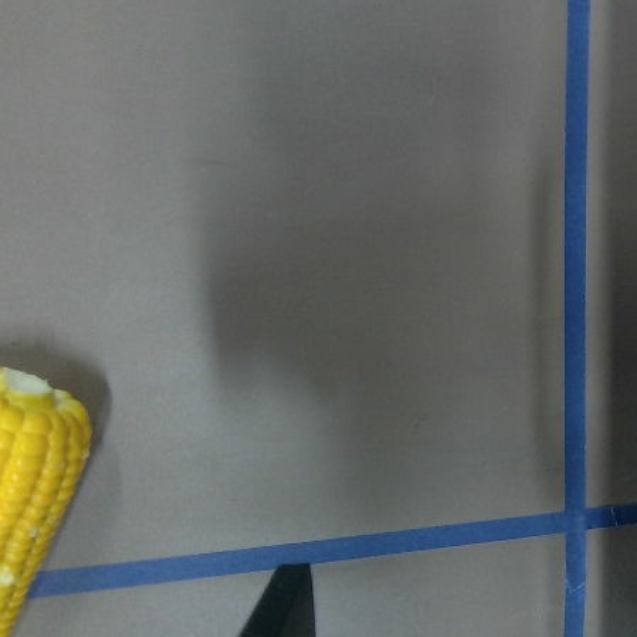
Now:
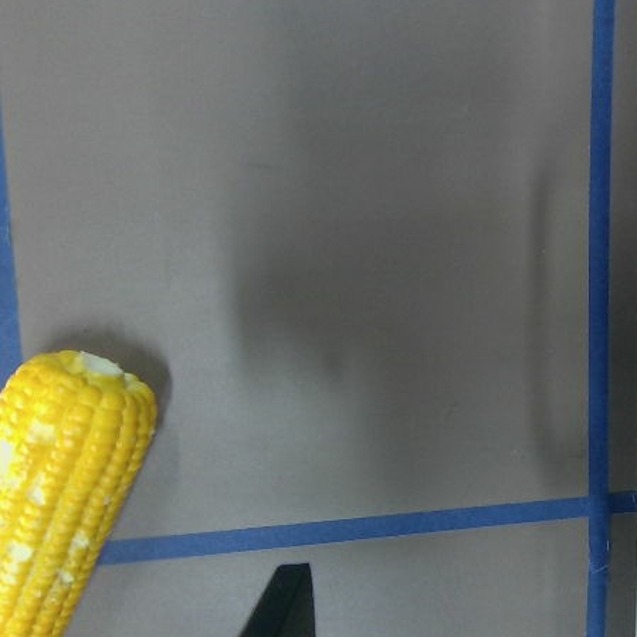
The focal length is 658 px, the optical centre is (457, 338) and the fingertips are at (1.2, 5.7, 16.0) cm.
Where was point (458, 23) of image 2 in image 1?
[424, 7]
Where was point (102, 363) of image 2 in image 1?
[28, 381]
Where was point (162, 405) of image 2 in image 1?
[99, 424]
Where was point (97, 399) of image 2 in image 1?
[18, 422]
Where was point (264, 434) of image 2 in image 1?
[216, 453]
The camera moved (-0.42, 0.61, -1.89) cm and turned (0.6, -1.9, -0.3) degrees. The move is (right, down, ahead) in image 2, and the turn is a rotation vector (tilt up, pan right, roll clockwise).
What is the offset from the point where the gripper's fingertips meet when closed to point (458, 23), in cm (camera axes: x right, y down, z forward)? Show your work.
Match in image 1: (424, 7)
Lens distortion: small, but the point shifts too little to triangulate reliably
Estimated depth: about 27.1 cm
Right of the camera = (x - centre x) * depth / focal length = (458 - 457) * 27.1 / 658 = 0.0 cm
Down from the camera = (y - centre y) * depth / focal length = (23 - 338) * 27.1 / 658 = -13.0 cm
From the fingertips = (right, down, depth) - fingertips = (0.0, -13.0, 27.1) - (1.2, 5.7, 16.0) = (-1.2, -18.7, 11.1) cm
Would closing now pinch that exact spot? no
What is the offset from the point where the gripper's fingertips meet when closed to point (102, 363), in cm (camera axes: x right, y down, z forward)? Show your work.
Match in image 1: (28, 381)
Lens distortion: small
With the camera's turn undone = (28, 381) rotated by (-0.6, 1.9, 0.3) degrees = (58, 385)
Disparity in x = 58 - 102 = -44 px
Pixels from centre = 58 - 457 = -399 px
Depth = (focal length * move right - pixels from centre * move ahead) / disparity = (658 * (-0.42) - (-399) * (-1.89)) / (-44) = (-276.36 - 754.11) / (-44) = -1030.47 / (-44) = 23.4 cm
Right of the camera = (x - centre x) * depth / focal length = (102 - 457) * 23.4 / 658 = -12.6 cm
Down from the camera = (y - centre y) * depth / focal length = (363 - 338) * 23.4 / 658 = 0.9 cm
From the fingertips = (right, down, depth) - fingertips = (-12.6, 0.9, 23.4) - (1.2, 5.7, 16.0) = (-13.8, -4.8, 7.4) cm
Would closing now pinch that exact spot? no
